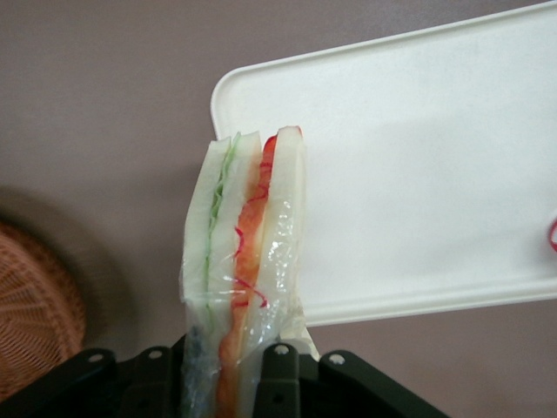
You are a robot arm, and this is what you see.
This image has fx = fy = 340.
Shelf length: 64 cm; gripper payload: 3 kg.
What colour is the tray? The tray is white.
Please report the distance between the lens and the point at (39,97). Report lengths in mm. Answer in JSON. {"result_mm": 323}
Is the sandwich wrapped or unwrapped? The sandwich is wrapped in clear plastic.
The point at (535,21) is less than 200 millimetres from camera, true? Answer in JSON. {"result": false}
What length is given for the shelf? 64 cm
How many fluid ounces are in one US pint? There are 16 US fluid ounces in one US pint.
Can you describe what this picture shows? A black gripper is at a plastic-wrapped sandwich in front of a white tray, with part of a woven basket at the left edge.
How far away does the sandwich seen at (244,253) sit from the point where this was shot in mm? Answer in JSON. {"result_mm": 131}
